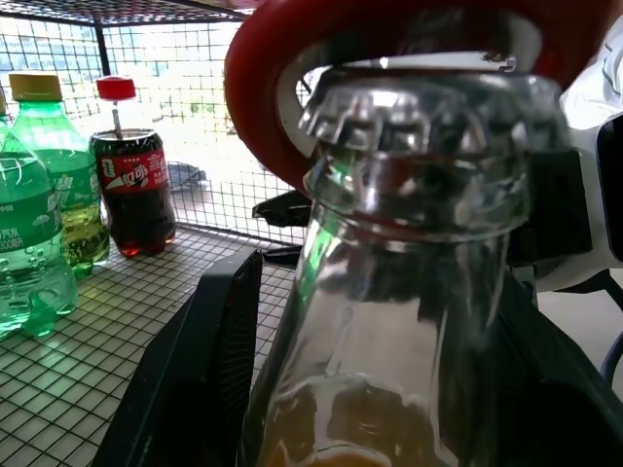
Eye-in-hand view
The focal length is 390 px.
Measured across, the cap at (x=40, y=87) comes to 19 mm.
Of the cap at (x=40, y=87) and the red bottle opener, the one farther from the camera is the cap.
